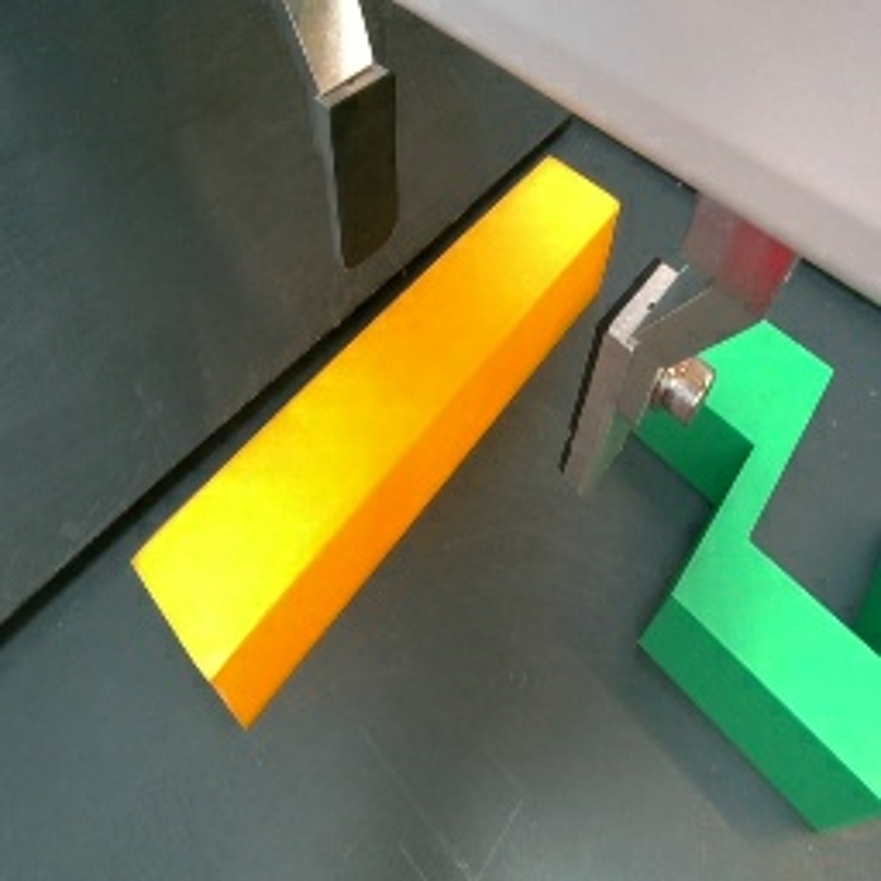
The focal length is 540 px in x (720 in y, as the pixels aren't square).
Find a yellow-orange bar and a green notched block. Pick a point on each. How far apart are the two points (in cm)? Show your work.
Yellow-orange bar: pixel (256, 566), depth ≈ 14.5 cm
Green notched block: pixel (793, 686), depth ≈ 14.1 cm
Offset in the image plane ≈ 14.4 cm
Depth offset = 14.5 - 14.1 = 0.4 cm
Straight-line distance = sqrt(offset in the image plane^2 + depth offset^2) = sqrt(14.4^2 + 0.4^2) = 14.4 cm
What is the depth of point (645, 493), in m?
0.20
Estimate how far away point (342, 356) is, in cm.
17.8
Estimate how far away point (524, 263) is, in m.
0.20
